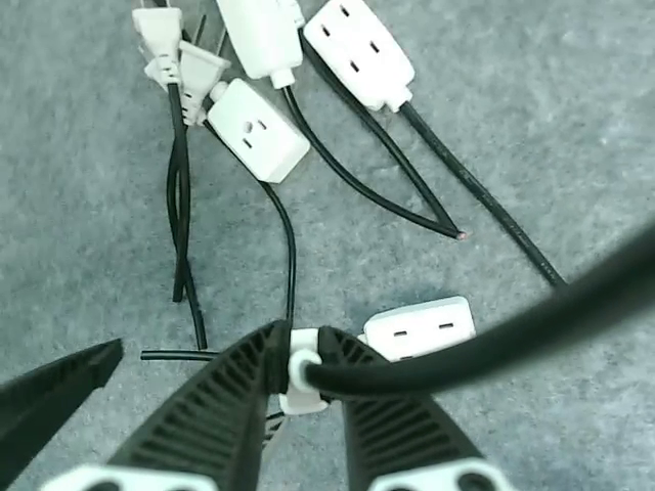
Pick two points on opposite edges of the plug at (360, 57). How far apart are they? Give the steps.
Physical size ≈ 2.9 cm
Endpoints: (337, 77), (389, 34)
Size in pixels = √((389 − 337)² + (77 − 34)²) = 67 px
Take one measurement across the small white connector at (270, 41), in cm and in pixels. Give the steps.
Physical size ≈ 3.1 cm
Endpoints: (234, 46), (298, 38)
Size in pixels = √((298 − 234)² + (46 − 38)²) = 64 px
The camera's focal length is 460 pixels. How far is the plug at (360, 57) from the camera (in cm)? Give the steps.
Depth = focal length × physical size / size in pixels = 460 × 2.9 / 67 = 19.9 cm
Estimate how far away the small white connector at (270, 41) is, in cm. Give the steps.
Depth = focal length × physical size / size in pixels = 460 × 3.1 / 64 = 22.3 cm
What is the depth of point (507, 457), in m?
0.22
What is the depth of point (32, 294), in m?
0.31
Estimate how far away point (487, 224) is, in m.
0.21
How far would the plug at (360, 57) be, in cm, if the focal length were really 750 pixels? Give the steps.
Depth = focal length × physical size / size in pixels = 750 × 2.9 / 67 = 32.5 cm
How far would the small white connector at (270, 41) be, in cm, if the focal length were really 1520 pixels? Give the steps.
Depth = focal length × physical size / size in pixels = 1520 × 3.1 / 64 = 73.6 cm
